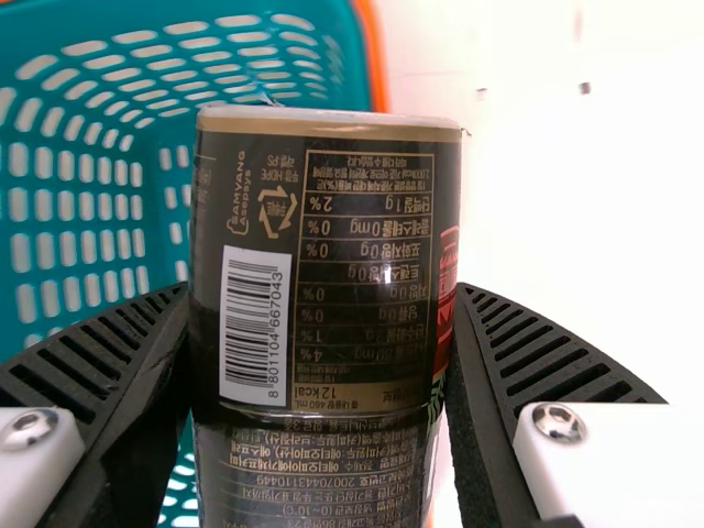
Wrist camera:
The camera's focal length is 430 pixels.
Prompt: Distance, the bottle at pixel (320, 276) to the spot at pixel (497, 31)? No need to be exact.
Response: approximately 227 millimeters

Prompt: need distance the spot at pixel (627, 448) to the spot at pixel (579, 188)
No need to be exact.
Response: approximately 218 millimeters

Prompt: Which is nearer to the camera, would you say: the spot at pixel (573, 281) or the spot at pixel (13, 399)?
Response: the spot at pixel (13, 399)

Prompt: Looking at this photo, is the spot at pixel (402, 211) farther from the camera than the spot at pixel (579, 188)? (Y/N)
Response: N

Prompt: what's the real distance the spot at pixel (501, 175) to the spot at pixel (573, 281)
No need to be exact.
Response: approximately 76 millimeters

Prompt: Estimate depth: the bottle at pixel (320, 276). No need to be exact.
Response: approximately 82 millimeters

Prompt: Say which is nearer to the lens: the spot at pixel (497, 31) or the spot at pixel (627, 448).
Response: the spot at pixel (627, 448)

